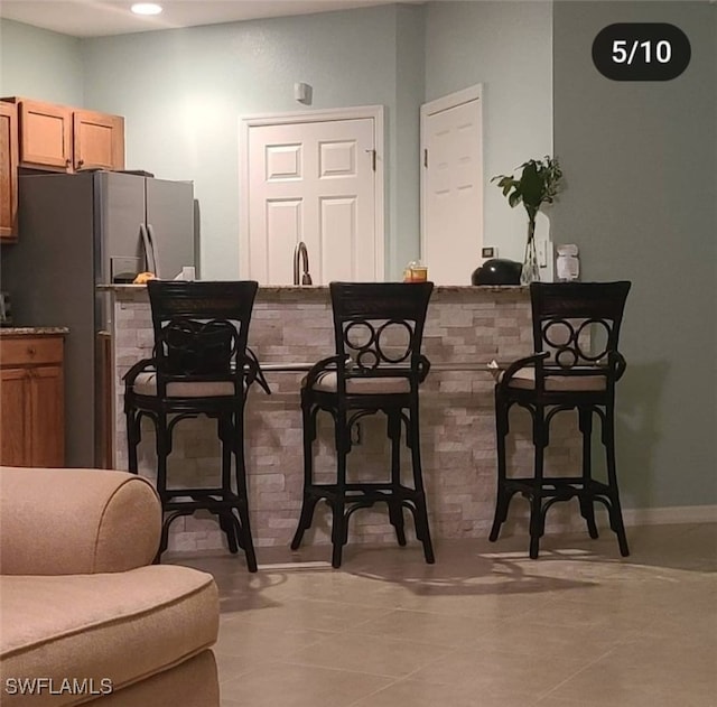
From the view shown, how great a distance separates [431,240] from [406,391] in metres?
2.21

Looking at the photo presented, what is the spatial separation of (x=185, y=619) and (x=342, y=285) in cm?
241

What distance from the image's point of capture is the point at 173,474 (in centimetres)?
481

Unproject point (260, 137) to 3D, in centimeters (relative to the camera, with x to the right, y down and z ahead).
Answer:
(-58, -129, 695)

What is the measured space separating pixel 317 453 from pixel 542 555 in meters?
1.02

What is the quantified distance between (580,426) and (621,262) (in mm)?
910

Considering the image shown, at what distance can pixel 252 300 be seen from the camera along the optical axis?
14.1 ft

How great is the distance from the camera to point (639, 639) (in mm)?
3521

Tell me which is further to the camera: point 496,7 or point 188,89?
point 188,89

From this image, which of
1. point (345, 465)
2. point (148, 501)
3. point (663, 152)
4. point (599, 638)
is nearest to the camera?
point (148, 501)

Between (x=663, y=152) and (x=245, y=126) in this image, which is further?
(x=245, y=126)

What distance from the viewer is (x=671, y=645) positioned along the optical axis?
345cm

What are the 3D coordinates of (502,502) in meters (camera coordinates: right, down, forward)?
(0.61, 0.63, 4.95)

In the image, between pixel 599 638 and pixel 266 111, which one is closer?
pixel 599 638

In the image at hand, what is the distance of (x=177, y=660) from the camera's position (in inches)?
81.7

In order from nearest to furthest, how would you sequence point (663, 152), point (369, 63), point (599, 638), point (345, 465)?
point (599, 638), point (345, 465), point (663, 152), point (369, 63)

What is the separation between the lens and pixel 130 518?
223cm

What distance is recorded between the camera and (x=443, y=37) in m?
6.39

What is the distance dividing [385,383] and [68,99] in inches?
151

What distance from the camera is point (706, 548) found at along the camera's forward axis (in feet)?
16.0

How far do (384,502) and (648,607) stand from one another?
48.5 inches

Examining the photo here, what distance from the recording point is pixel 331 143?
6.81 m

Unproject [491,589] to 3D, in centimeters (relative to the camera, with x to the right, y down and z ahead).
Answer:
(47, 84, 417)
